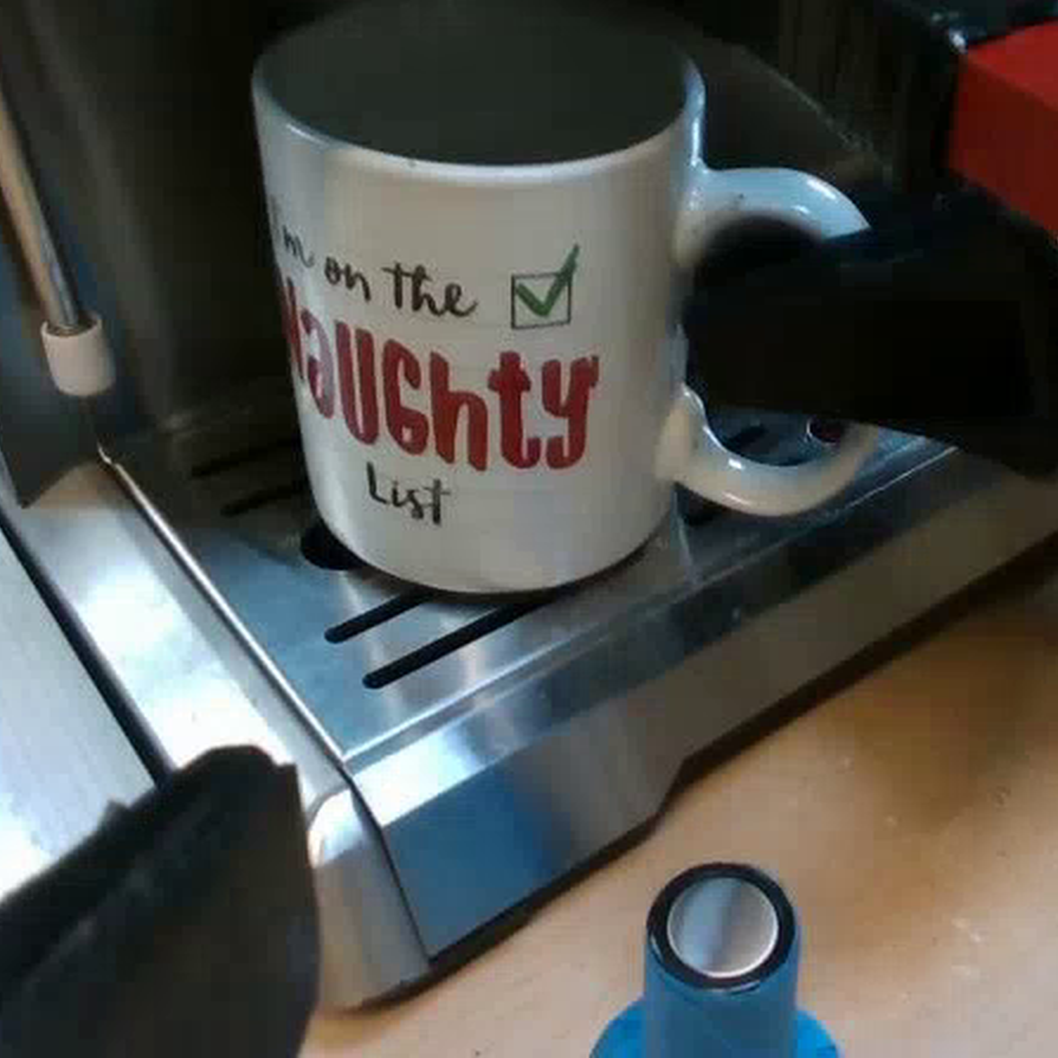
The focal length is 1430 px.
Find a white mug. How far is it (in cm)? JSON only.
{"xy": [479, 325], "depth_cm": 24.9}
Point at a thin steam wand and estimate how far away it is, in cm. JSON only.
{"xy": [41, 230], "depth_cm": 28.7}
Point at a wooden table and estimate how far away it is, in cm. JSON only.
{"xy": [1011, 704], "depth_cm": 35.6}
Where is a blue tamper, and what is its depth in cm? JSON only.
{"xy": [720, 964], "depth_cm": 22.4}
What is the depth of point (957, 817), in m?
0.33
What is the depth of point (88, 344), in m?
0.30
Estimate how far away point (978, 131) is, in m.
0.18
